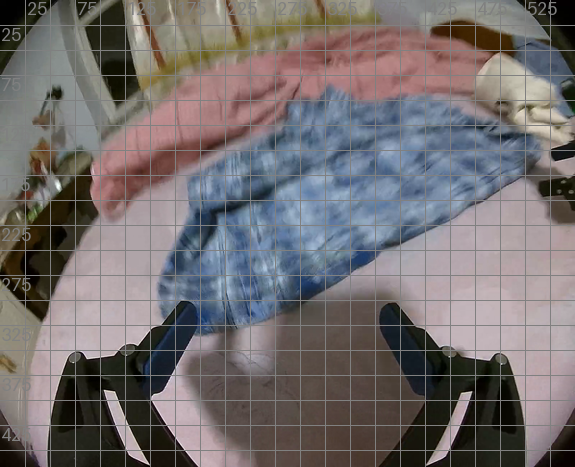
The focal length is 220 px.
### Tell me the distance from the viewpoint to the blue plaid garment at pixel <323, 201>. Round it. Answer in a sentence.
The depth at the blue plaid garment at pixel <323, 201> is 21 cm.

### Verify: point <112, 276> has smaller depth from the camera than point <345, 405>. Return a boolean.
False

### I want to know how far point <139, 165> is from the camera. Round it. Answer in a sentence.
From the viewpoint of this photo, point <139, 165> is 44 cm away.

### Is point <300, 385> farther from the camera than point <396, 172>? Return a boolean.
False

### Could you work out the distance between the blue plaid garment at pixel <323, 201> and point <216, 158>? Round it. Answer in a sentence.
The straight-line distance between the blue plaid garment at pixel <323, 201> and point <216, 158> is 35 cm.

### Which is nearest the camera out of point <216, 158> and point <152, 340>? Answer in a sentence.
Checking point <216, 158> against point <152, 340>, the one with less depth is point <152, 340>.

